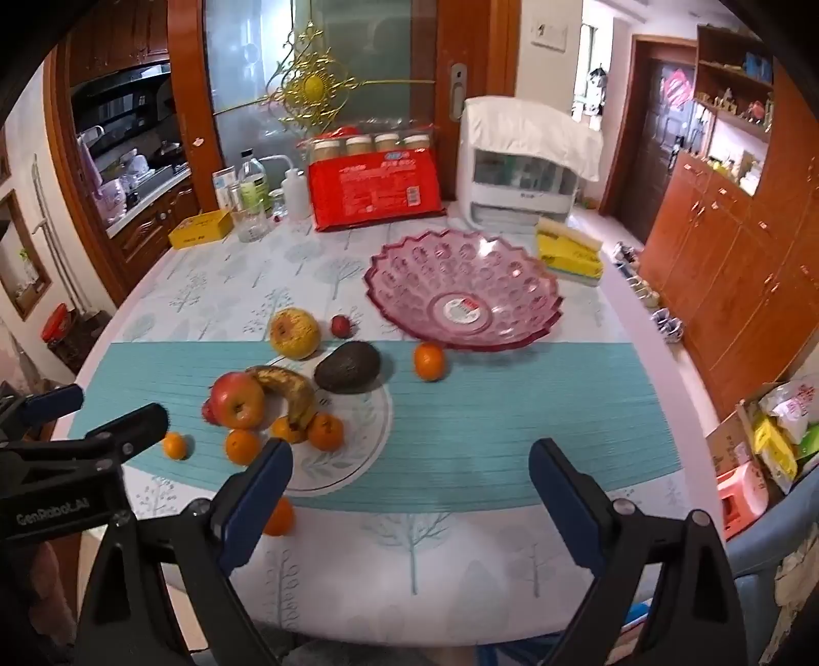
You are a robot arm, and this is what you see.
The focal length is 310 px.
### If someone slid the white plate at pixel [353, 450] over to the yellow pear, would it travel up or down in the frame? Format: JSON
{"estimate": "up"}

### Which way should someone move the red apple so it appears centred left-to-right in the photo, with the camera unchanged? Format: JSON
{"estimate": "right"}

